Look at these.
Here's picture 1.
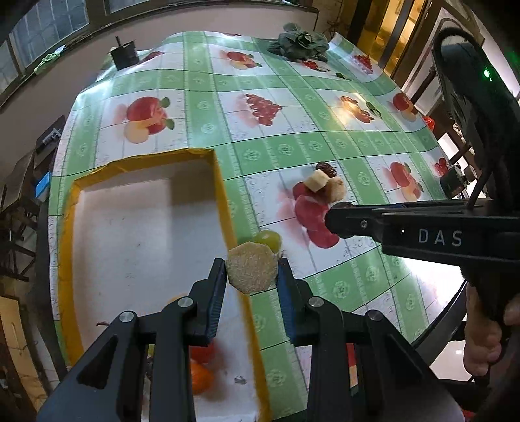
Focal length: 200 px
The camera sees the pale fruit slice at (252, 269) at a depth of 11.3cm.
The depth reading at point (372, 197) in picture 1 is 24.9cm.
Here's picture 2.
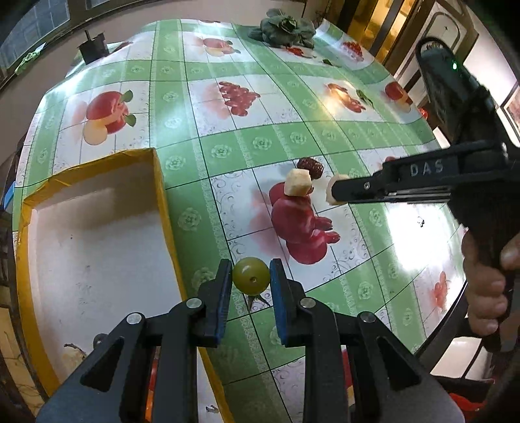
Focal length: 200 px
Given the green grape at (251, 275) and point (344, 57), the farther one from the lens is point (344, 57).
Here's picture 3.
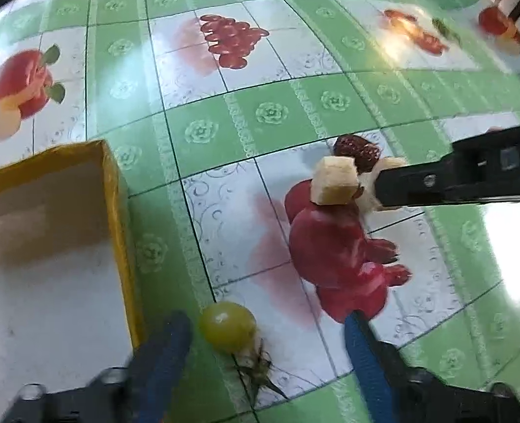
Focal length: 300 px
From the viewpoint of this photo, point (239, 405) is 13.0cm away.
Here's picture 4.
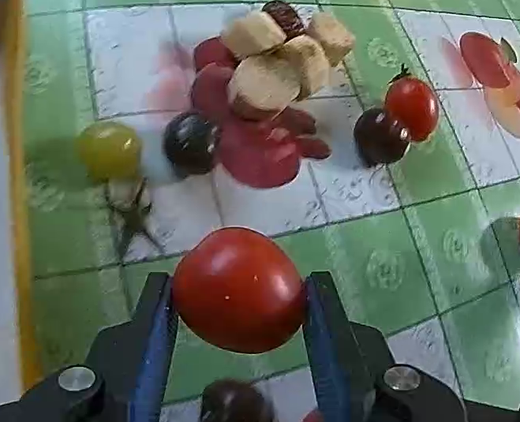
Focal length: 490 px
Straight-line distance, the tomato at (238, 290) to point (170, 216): 10.2cm.
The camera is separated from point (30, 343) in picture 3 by 12.6cm.
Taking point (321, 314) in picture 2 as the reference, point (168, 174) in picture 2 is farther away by 12.5cm.
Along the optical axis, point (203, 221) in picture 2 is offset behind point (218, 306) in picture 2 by 10.1cm.
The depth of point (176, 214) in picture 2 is 18.1cm.
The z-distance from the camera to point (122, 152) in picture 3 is 18.4cm.
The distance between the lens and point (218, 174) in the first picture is 18.8cm.
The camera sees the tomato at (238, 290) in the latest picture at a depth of 10.8cm.
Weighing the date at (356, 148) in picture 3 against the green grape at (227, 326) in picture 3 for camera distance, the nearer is the green grape.
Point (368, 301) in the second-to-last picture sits 15.4cm from the camera.
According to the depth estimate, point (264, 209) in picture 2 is 19.4cm from the camera.
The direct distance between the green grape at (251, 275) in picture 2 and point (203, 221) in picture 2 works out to 8.4cm.
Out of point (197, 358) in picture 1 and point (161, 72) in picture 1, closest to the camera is point (197, 358) in picture 1.
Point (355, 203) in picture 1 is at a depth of 24.3cm.
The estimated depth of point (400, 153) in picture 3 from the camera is 19.5cm.
